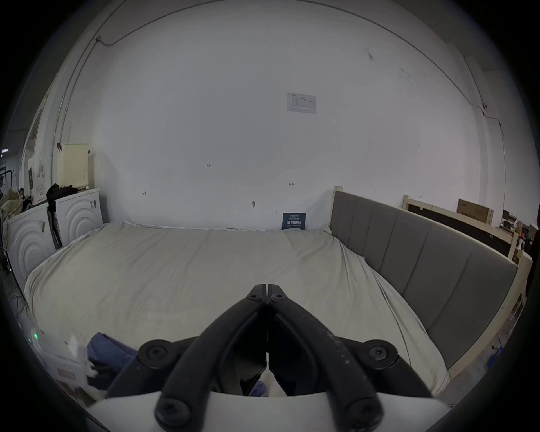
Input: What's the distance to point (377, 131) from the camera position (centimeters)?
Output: 104.5 cm or so.
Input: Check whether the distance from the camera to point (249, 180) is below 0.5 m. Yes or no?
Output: No
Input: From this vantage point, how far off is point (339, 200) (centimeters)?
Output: Looks like 100.6 cm.
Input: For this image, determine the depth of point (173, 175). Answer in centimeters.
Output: It's about 108.9 cm away.
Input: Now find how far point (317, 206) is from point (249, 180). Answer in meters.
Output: Roughly 0.548 m.
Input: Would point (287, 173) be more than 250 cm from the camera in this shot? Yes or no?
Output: No
